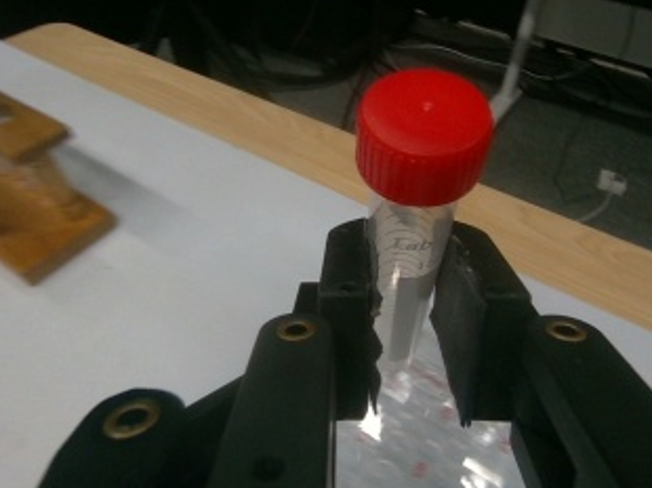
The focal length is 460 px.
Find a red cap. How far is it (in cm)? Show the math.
Pixel: (425, 116)
Endpoints: (424, 70), (424, 205)
Span in the image = 205 - 70 = 135 px
Real span: about 1.9 cm
Depth = focal length * real span / span in the image = 460 * 1.9 / 135 = 6.5 cm
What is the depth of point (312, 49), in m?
1.57
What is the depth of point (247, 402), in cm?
5.4
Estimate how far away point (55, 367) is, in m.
0.26
